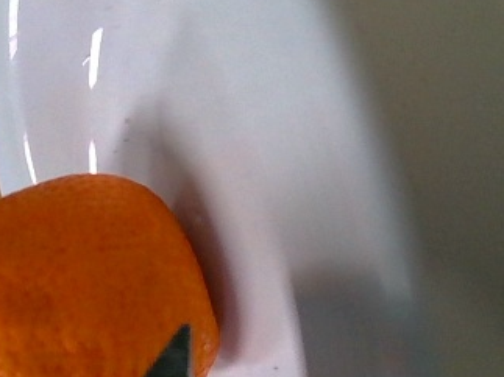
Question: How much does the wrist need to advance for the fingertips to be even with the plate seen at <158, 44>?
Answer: 6.7 centimetres

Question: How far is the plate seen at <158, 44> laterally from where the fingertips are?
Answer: Left 1.9 centimetres

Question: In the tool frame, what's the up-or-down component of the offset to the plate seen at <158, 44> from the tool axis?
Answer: Up 2.9 centimetres

